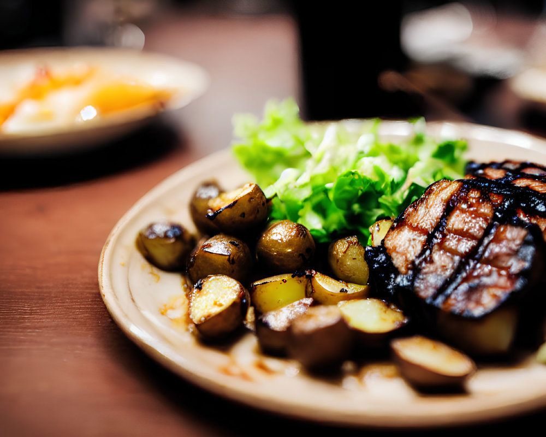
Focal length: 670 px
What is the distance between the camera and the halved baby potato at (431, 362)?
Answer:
That's 29.1 cm.
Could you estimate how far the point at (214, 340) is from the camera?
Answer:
Around 32.5 cm.
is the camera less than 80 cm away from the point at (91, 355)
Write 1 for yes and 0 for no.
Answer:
1
